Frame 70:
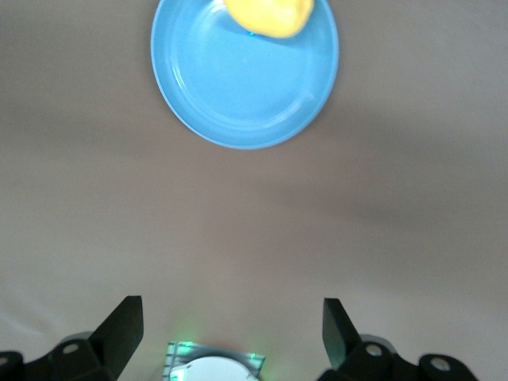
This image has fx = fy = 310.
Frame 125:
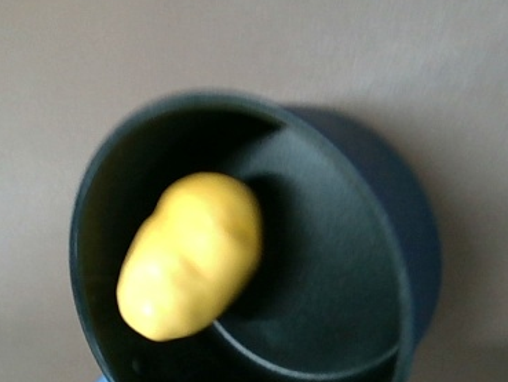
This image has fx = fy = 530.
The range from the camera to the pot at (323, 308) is 28.2 cm.
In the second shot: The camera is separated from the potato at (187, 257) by 25.4 cm.
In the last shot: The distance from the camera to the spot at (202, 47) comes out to 31.2 cm.
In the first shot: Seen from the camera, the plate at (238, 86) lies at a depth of 35.7 cm.
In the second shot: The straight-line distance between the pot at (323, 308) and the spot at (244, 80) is 13.1 cm.
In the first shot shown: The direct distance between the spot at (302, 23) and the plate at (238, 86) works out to 10.1 cm.
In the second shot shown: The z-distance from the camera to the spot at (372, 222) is 26.7 cm.
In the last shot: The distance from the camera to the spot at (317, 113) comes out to 27.0 cm.
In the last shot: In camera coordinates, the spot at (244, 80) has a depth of 30.2 cm.
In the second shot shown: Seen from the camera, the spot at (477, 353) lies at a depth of 25.8 cm.
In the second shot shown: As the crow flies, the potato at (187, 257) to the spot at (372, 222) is 9.2 cm.
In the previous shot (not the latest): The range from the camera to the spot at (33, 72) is 35.9 cm.
